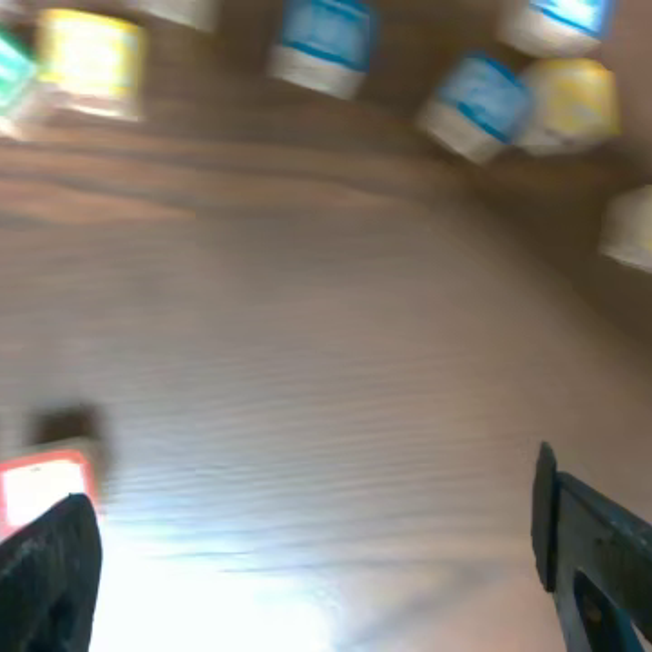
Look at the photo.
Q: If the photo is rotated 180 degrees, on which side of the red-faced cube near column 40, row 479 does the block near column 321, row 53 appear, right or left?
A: Left
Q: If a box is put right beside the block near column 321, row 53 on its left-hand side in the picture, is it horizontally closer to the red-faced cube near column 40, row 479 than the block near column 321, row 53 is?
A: Yes
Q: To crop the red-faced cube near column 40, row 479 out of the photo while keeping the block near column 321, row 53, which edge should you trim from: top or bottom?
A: Bottom
